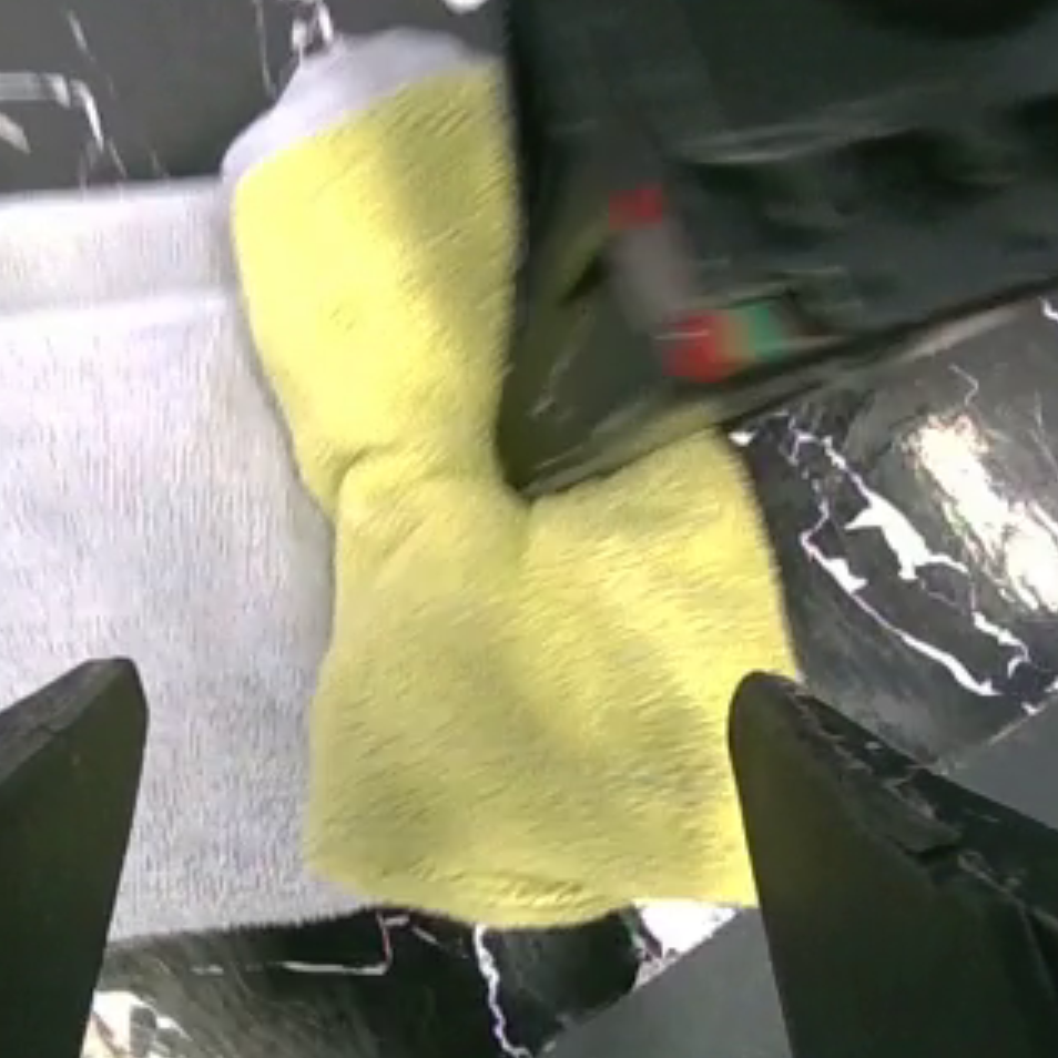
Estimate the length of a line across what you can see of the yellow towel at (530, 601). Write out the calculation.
True size ≈ 12.9 cm
Edges: (468, 64), (568, 920)
Size in pixels = √((568 − 468)² + (920 − 64)²) = 862 px
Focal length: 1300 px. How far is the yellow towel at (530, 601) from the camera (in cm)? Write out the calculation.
Depth = focal length × true size / size in pixels = 1300 × 12.9 / 862 = 19.5 cm
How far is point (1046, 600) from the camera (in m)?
0.233
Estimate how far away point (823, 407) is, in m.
0.240
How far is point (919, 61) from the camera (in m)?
0.115
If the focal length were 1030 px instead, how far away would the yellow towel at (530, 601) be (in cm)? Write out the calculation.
Depth = focal length × true size / size in pixels = 1030 × 12.9 / 862 = 15.4 cm
